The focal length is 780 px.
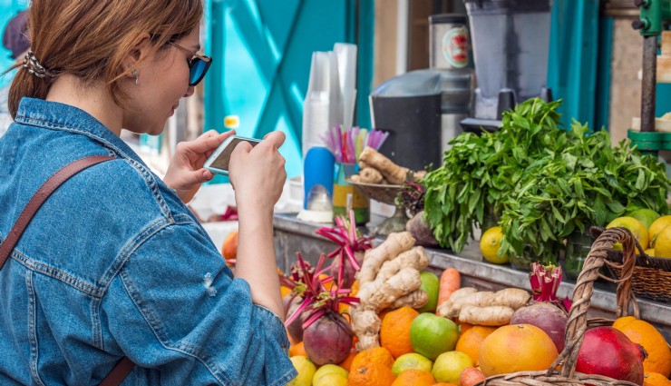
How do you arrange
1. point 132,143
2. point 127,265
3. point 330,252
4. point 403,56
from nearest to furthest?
point 127,265 → point 330,252 → point 403,56 → point 132,143

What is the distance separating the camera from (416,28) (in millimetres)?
6102

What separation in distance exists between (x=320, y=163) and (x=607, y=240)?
5.73 ft

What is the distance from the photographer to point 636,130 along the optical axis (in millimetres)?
2912

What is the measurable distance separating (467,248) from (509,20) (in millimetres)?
1264

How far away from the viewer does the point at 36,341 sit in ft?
4.56

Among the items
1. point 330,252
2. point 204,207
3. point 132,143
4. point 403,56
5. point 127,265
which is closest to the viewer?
point 127,265

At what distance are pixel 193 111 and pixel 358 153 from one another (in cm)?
604

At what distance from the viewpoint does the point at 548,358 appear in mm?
1910

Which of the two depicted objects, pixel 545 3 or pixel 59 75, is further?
pixel 545 3

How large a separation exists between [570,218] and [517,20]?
5.16 feet

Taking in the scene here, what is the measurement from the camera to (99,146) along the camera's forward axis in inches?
55.9

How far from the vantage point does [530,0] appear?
3.64 meters

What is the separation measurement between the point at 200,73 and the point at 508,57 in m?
2.48

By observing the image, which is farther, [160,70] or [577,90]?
[577,90]

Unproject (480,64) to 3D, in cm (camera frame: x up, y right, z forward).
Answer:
(63, 71, 384)

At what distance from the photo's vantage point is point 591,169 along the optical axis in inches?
97.5

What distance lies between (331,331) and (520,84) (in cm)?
182

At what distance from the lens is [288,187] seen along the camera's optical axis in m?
4.14

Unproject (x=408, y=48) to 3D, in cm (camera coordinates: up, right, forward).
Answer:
(112, 57, 612)

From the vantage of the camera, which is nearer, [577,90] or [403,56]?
[577,90]

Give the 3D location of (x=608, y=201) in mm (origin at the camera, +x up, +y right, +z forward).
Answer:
(-25, 850, 2439)

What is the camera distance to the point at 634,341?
2.03m
